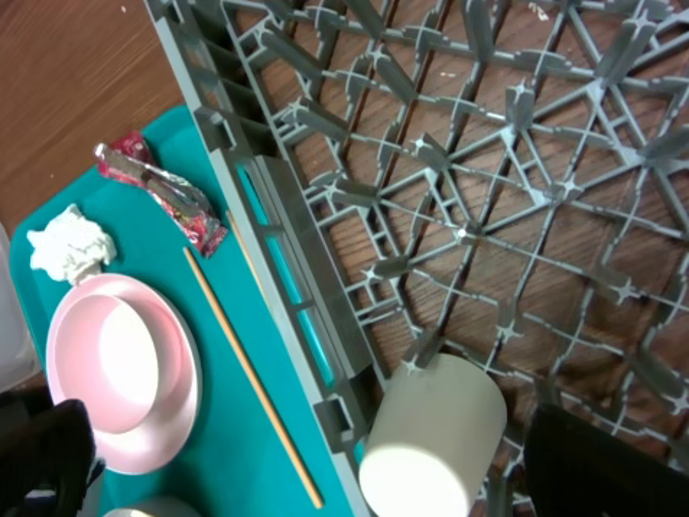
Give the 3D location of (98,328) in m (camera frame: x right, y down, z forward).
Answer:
(-0.222, 0.063, 0.406)

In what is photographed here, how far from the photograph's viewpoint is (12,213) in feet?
1.591

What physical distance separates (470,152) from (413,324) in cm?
12.1

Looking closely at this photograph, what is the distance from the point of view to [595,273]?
0.279 metres

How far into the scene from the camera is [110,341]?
404 millimetres

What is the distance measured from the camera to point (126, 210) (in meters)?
0.426

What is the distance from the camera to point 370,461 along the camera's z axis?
0.796 ft

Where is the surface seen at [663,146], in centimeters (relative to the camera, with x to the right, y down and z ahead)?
(15.6, -5.5, 24.2)

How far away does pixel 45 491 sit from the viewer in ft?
0.253

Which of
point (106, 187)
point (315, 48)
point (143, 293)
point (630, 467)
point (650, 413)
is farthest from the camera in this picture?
point (106, 187)

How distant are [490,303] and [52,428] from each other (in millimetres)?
283

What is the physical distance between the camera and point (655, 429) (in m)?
0.287

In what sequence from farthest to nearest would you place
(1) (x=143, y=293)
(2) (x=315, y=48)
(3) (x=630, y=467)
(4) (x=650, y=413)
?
(1) (x=143, y=293) → (2) (x=315, y=48) → (4) (x=650, y=413) → (3) (x=630, y=467)

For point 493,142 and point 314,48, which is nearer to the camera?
point 493,142

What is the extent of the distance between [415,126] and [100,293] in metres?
0.300

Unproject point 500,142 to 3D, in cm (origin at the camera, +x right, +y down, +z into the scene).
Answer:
(9.9, -7.5, 30.9)

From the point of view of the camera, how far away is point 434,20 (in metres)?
0.315

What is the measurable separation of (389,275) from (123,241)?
276 mm

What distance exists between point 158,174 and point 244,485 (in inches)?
10.74

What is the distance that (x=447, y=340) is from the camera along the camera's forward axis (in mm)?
324

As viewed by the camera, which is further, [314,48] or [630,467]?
[314,48]

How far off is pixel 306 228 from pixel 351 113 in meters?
0.089

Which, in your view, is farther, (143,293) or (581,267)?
(143,293)
